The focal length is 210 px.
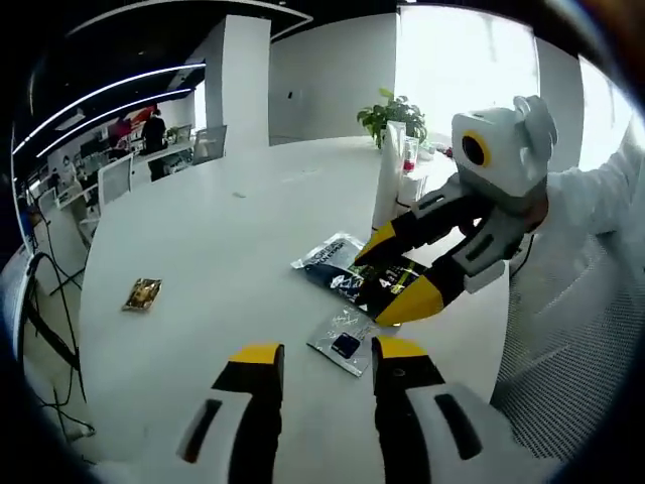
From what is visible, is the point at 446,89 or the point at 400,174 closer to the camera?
the point at 400,174

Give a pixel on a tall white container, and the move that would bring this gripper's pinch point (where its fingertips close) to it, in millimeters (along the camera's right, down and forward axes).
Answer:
[389,187], offset (84, -122, 139)

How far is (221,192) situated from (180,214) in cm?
13.4

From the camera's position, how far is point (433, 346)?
0.182 m

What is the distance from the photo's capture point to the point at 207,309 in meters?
0.214

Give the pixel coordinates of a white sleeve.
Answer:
[593, 202]

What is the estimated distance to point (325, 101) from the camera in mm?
2566

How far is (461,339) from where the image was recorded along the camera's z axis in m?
0.185

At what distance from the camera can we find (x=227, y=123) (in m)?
2.199

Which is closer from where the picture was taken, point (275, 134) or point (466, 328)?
point (466, 328)

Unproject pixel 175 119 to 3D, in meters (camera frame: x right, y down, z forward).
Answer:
(-3.475, -2.820, 3.351)

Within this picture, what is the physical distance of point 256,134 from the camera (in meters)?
2.594

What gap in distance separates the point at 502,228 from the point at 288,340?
0.208 m

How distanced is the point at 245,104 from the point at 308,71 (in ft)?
3.682

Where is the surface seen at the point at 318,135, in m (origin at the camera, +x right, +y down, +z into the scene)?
(-0.123, -1.591, 2.902)

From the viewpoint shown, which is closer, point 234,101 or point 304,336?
point 304,336

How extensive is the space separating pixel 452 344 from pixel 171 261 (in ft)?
1.326

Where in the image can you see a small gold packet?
(142,294)

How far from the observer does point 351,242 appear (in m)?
0.326

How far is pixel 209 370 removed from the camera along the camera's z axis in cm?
15.3

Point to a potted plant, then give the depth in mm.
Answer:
(396, 113), 891 mm

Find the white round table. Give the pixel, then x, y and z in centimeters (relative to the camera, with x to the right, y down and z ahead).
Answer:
(203, 233), at (-22.9, -1.6, 34.6)
